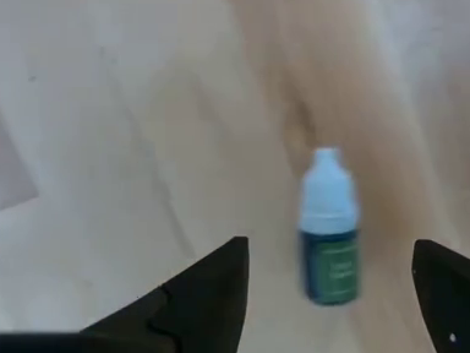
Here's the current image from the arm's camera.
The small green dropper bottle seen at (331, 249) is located 0.1 inches from the end effector's fingertips.
